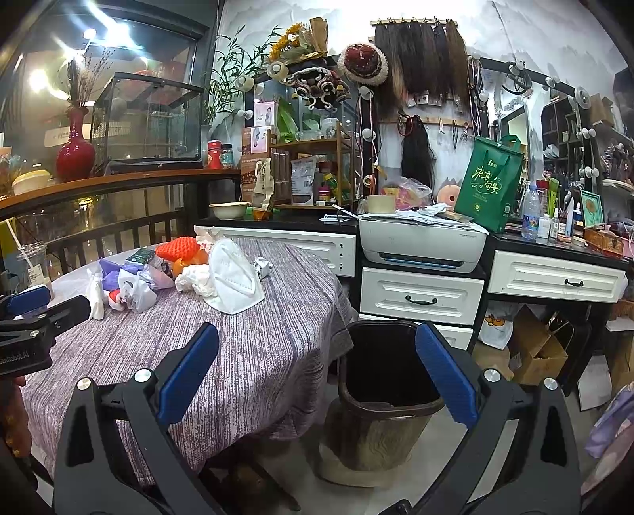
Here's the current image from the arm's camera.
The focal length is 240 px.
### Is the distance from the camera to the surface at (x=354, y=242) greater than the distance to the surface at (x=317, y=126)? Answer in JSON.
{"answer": false}

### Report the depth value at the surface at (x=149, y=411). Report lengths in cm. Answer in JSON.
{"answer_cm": 4.7}

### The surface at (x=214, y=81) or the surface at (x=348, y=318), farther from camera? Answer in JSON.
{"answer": "surface at (x=214, y=81)"}

